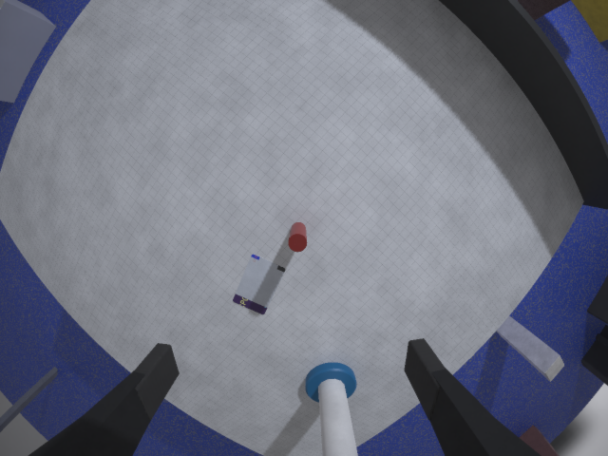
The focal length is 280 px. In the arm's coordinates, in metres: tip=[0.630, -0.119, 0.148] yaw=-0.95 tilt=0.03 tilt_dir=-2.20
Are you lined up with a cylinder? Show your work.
Cylinder: at (297, 237)
Where the gripper would land: (296, 243)
Error right in the picture: about 0.002 m
Error up in the picture: about 0.006 m
Picture right, in the arm's axes = (cos(yaw), sin(yaw)) = (cos(-0.95), sin(-0.95)) = (0.582, -0.813)
Picture up, in the arm's axes = (-sin(yaw), cos(yaw)) = (0.813, 0.582)
Move = error right * picture right + error up * picture up = 0.002 * (0.582, -0.813) + 0.006 * (0.813, 0.582) = (0.006, 0.002) m
Goal = tip + move = (0.630, -0.119) + (0.006, 0.002) = (0.636, -0.117) m
Distance to move = sqrt(0.006^2 + 0.002^2) = 0.006 m
Lined up (within 0.02 m)? 0.006 < 0.02, so yes
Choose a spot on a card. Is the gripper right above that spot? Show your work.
Card: at (258, 284)
Where the gripper would land: (296, 243)
Error right in the picture: about -0.062 m
Error up in the picture: about -0.081 m
Picture right, in the arm's axes = (cos(yaw), sin(yaw)) = (cos(-0.95), sin(-0.95)) = (0.582, -0.813)
Picture up, in the arm's axes = (-sin(yaw), cos(yaw)) = (0.813, 0.582)
Move = error right * picture right + error up * picture up = -0.062 * (0.582, -0.813) + (-0.081) * (0.813, 0.582) = (-0.102, 0.003) m
Goal = tip + move = (0.630, -0.119) + (-0.102, 0.003) = (0.528, -0.116) m
Distance to move = sqrt((-0.102)^2 + 0.003^2) = 0.102 m
Lined up (within 0.02 m)? 0.102 >= 0.02, so no
